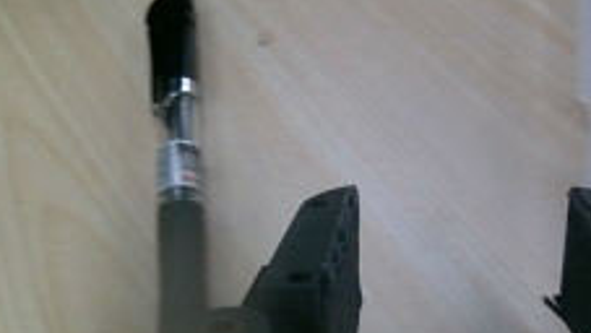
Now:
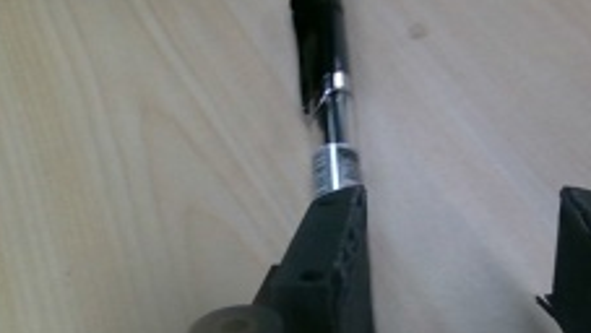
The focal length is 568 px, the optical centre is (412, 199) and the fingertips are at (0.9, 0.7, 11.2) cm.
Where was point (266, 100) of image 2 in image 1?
[125, 108]
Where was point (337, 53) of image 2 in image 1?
[186, 60]
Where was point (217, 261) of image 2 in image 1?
[71, 254]
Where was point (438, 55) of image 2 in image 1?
[282, 59]
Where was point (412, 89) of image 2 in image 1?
[257, 90]
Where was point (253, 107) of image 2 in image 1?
[111, 115]
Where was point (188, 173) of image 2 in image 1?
[48, 177]
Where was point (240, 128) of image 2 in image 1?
[98, 134]
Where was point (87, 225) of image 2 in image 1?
out of view
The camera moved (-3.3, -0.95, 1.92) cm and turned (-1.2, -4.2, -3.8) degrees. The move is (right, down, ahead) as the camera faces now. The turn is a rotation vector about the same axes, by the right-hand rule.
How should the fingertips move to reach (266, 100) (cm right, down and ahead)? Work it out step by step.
Match in image 1: (125, 108)
Lens distortion: small
Corrected for the turn = (125, 108) rotated by (1.2, 4.2, 3.8) degrees = (181, 82)
Shift in x = 181 - 266 = -85 px
Pixels from centre = 181 - 412 = -231 px
Depth = (focal length * move right - pixels from centre * move ahead) / shift = (568 * (-3.3) - (-231) * 1.92) / (-85) = (-1874.4 - (-443.52)) / (-85) = -1430.88 / (-85) = 16.8 cm
Right of the camera = (x - centre x) * depth / focal length = (266 - 412) * 16.8 / 568 = -4.3 cm
Down from the camera = (y - centre y) * depth / focal length = (100 - 199) * 16.8 / 568 = -2.9 cm
Offset = (right, down, depth) - fingertips = (-4.3, -2.9, 16.8) - (0.9, 0.7, 11.2) = (-5.2, -3.6, 5.6) cm
Between the fingers? no
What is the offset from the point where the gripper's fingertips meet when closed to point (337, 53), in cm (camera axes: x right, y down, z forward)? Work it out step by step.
Match in image 1: (186, 60)
Lens distortion: small
Corrected for the turn = (186, 60) rotated by (1.2, 4.2, 3.8) degrees = (242, 38)
Shift in x = 242 - 337 = -95 px
Pixels from centre = 242 - 412 = -170 px
Depth = (focal length * move right - pixels from centre * move ahead) / shift = (568 * (-3.3) - (-170) * 1.92) / (-95) = (-1874.4 - (-326.4)) / (-95) = -1548 / (-95) = 16.3 cm
Right of the camera = (x - centre x) * depth / focal length = (337 - 412) * 16.3 / 568 = -2.2 cm
Down from the camera = (y - centre y) * depth / focal length = (53 - 199) * 16.3 / 568 = -4.2 cm
Offset = (right, down, depth) - fingertips = (-2.2, -4.2, 16.3) - (0.9, 0.7, 11.2) = (-3.1, -4.9, 5.1) cm
Between the fingers? no
